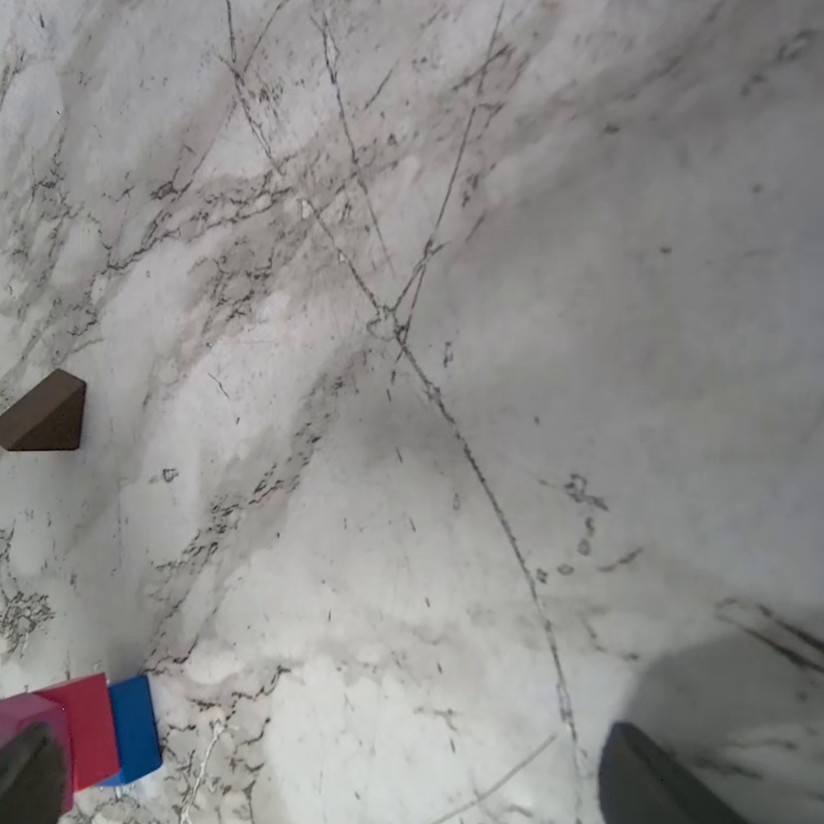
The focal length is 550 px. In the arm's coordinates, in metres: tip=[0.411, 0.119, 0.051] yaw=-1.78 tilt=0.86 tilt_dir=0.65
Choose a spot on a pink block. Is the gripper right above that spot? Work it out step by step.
Pink block: at (83, 696)
Where the gripper would land: (439, 693)
Error right in the image ≈ -0.118 m
Error up in the image ≈ -0.022 m
Image right, in the arm's axes = (cos(yaw), sin(yaw)) = (cos(-1.78), sin(-1.78)) = (-0.208, -0.978)
Image up, in the arm's axes = (-sin(yaw), cos(yaw)) = (0.978, -0.208)
Move = error right × image right + error up × image up = -0.118 × (-0.208, -0.978) + (-0.022) × (0.978, -0.208) = (0.003, 0.120) m
Target = tip + move = (0.411, 0.119) + (0.003, 0.120) = (0.414, 0.239) m
Length of the move = √(0.003² + 0.120²) = 0.120 m
Lined up (within 0.02 m)? 0.120 ≥ 0.02, so no
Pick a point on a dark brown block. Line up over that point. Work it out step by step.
Dark brown block: at (39, 424)
Where the gripper would land: (439, 693)
Error right in the image ≈ -0.168 m
Error up in the image ≈ 0.065 m
Image right, in the arm's axes = (cos(yaw), sin(yaw)) = (cos(-1.78), sin(-1.78)) = (-0.208, -0.978)
Image up, in the arm's axes = (-sin(yaw), cos(yaw)) = (0.978, -0.208)
Move = error right × image right + error up × image up = -0.168 × (-0.208, -0.978) + 0.065 × (0.978, -0.208) = (0.099, 0.151) m
Target = tip + move = (0.411, 0.119) + (0.099, 0.151) = (0.510, 0.270) m
Length of the move = √(0.099² + 0.151²) = 0.181 m
Lined up already (within 0.02 m)? 0.181 ≥ 0.02, so no
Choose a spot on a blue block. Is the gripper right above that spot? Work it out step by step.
Blue block: at (133, 693)
Where the gripper would land: (439, 693)
Error right in the image ≈ -0.119 m
Error up in the image ≈ -0.026 m
Image right, in the arm's axes = (cos(yaw), sin(yaw)) = (cos(-1.78), sin(-1.78)) = (-0.208, -0.978)
Image up, in the arm's axes = (-sin(yaw), cos(yaw)) = (0.978, -0.208)
Move = error right × image right + error up × image up = -0.119 × (-0.208, -0.978) + (-0.026) × (0.978, -0.208) = (-0.001, 0.122) m
Target = tip + move = (0.411, 0.119) + (-0.001, 0.122) = (0.410, 0.241) m
Length of the move = √((-0.001)² + 0.122²) = 0.122 m
Lined up (within 0.02 m)? 0.122 ≥ 0.02, so no
